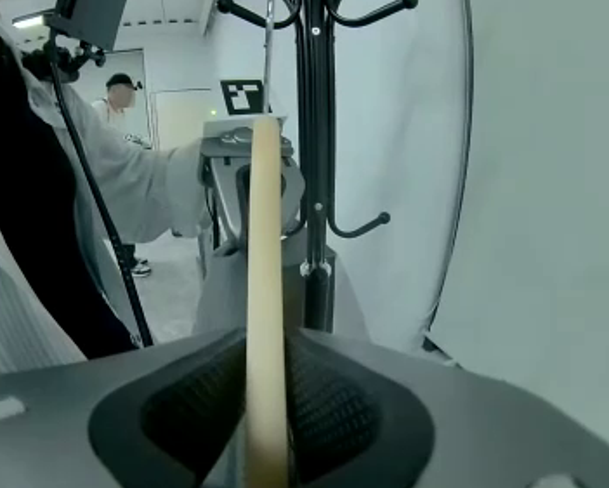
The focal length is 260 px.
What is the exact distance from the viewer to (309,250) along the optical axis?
427 mm

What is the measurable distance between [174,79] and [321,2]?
451.5 cm

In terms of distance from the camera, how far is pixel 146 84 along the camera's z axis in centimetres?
332.6

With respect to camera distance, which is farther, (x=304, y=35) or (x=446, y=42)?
(x=446, y=42)

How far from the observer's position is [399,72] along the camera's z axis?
1.966 feet

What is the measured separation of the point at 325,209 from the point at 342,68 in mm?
722

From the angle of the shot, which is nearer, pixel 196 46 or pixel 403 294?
pixel 403 294

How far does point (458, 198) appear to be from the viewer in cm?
67.8

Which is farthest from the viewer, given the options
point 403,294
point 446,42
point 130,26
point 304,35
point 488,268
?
point 130,26

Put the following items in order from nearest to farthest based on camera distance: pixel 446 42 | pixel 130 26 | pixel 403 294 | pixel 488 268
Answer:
pixel 446 42, pixel 488 268, pixel 403 294, pixel 130 26

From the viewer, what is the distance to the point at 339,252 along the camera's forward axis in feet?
3.161

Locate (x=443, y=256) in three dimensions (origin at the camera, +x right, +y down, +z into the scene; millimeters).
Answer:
(411, 44, 747)

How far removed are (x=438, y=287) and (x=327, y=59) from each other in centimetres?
73.3

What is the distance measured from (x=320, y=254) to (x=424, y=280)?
516mm

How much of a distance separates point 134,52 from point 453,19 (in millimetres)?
4883

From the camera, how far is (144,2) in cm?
220.6

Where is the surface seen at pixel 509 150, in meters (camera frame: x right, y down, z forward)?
(0.504, -0.208, 0.532)

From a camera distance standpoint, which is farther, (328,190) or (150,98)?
(150,98)

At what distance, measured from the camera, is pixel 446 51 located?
511 mm

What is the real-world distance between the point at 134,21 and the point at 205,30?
3.905 ft

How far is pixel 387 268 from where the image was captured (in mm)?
844

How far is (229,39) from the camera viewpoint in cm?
223.5

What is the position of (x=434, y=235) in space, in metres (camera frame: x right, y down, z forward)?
(0.373, -0.018, 0.723)
